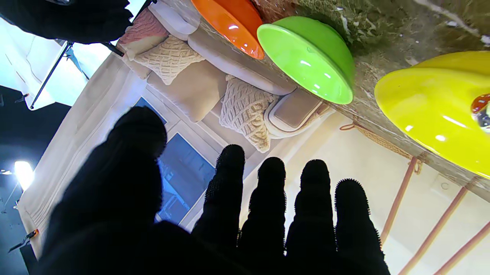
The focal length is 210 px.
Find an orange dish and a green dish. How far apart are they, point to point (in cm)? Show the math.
Orange dish: at (232, 15), depth ≈ 28.6 cm
Green dish: at (296, 37), depth ≈ 20.7 cm
Offset in the image plane ≈ 9.9 cm
Depth offset = 28.6 - 20.7 = 7.9 cm
Straight-line distance = √(offset in the image plane² + depth offset²) = √(9.9² + 7.9²) = 12.7 cm
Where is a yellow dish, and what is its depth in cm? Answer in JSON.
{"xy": [426, 94], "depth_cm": 17.9}
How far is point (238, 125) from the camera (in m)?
0.610
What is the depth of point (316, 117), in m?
0.553
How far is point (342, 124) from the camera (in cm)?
53.8
